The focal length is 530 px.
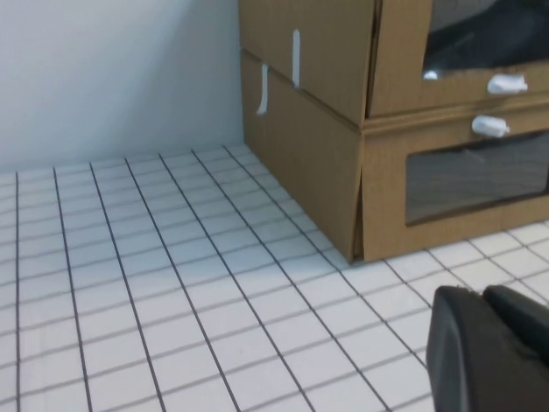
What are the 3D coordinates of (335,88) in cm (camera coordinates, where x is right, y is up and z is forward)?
(5.5, 10.5, 47.9)

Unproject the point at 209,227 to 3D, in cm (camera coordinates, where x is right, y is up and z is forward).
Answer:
(-7.0, -2.4, 57.5)

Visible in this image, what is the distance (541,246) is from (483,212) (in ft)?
0.22

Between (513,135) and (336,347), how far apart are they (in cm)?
27.2

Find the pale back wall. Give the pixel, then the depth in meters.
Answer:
(107, 74), 0.683 meters

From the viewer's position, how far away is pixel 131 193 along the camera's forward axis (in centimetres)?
64.6

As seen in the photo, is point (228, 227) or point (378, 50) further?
point (228, 227)

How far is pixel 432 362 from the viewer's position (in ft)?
0.38

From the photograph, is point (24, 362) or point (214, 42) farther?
point (214, 42)

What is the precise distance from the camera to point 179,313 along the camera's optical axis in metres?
0.45

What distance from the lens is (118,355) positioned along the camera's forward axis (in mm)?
412

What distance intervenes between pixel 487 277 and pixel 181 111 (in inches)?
17.69

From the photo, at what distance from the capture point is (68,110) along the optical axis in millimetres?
689

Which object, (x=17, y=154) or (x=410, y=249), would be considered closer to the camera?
(x=410, y=249)

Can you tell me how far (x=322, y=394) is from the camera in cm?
37.7

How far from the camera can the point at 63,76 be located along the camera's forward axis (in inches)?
26.31

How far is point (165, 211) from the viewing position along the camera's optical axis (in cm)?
60.8

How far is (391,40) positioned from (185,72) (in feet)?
1.20
